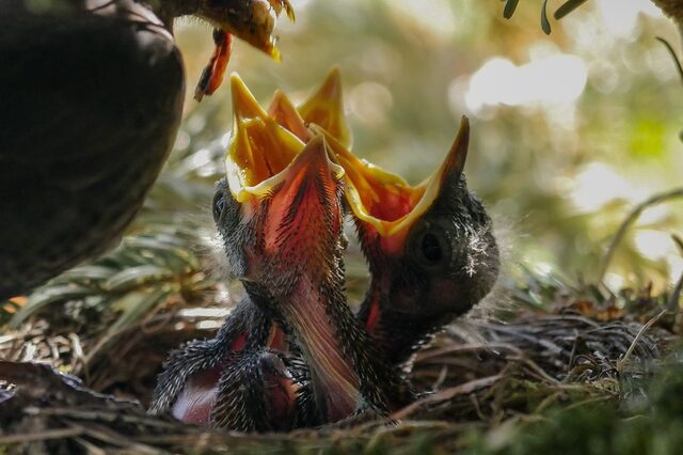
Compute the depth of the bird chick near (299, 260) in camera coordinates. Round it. 30 cm
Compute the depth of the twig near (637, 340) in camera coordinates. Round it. 28 cm
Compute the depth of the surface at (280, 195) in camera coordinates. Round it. 30 cm
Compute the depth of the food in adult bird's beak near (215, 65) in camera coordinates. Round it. 30 cm
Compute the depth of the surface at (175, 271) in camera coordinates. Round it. 37 cm
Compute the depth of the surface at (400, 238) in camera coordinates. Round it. 31 cm
